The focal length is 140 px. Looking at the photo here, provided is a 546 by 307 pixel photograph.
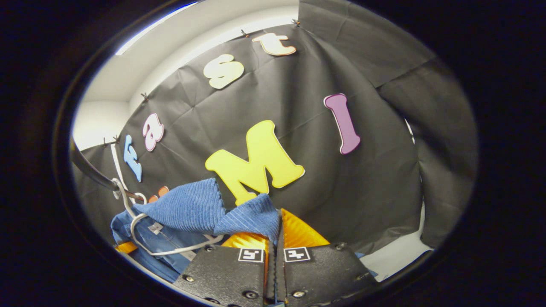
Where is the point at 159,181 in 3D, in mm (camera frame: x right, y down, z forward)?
(-645, 159, 550)

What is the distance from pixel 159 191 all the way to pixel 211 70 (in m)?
0.816

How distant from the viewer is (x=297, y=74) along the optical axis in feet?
1.709

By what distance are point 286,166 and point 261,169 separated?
3.85 inches

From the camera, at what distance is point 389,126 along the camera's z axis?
49.0cm

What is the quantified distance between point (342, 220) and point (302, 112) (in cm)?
64.8

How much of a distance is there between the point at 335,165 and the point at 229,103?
54.6 cm

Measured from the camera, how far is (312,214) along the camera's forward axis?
1.849ft

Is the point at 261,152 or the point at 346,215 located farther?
the point at 346,215

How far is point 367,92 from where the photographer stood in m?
0.492

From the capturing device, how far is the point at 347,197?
1.864 ft

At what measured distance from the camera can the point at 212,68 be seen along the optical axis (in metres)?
0.531

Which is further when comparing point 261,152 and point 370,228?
point 370,228

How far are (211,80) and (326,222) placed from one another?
39.58 inches

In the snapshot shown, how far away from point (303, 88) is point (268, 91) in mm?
155

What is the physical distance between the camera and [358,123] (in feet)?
1.736

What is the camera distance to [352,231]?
0.636m

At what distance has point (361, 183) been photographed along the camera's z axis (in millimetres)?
560

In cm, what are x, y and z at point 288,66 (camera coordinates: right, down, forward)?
(6.9, -49.1, 51.8)

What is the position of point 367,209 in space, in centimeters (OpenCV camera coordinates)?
(53.8, 34.1, 59.2)
